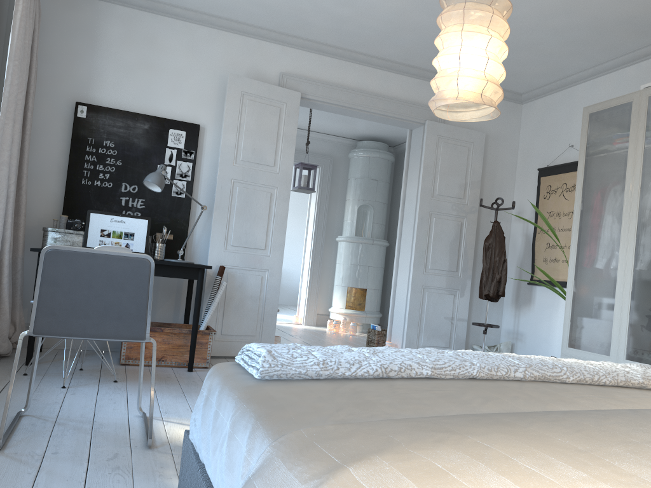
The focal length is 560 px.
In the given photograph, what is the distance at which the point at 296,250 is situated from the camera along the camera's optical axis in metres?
12.4

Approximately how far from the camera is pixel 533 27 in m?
4.29

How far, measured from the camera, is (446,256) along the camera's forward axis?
5.46m

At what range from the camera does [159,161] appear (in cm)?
456

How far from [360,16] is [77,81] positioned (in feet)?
7.43

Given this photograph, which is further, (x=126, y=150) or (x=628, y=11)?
(x=126, y=150)

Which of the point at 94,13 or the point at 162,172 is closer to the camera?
the point at 162,172

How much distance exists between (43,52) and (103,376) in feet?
8.37

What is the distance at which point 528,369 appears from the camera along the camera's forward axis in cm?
152

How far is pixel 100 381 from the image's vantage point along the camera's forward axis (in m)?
3.41

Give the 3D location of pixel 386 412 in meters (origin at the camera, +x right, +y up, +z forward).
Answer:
(0.12, -0.30, 1.08)

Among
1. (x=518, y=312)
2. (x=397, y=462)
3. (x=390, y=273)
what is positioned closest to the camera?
(x=397, y=462)

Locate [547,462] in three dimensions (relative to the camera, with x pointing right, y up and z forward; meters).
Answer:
(0.29, -0.27, 0.73)

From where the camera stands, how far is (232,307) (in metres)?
4.69

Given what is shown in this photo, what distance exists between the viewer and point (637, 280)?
18.9 feet

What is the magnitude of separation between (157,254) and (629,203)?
332 cm

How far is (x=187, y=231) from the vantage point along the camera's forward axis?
15.2ft

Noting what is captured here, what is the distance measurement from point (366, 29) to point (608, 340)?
153 inches

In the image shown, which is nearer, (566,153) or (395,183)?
(566,153)

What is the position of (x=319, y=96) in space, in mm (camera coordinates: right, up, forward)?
(-54, 1416, 5047)

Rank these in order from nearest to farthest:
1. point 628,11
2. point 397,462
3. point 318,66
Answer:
point 397,462, point 628,11, point 318,66

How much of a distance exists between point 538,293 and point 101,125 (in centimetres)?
412

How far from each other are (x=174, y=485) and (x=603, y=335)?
513cm
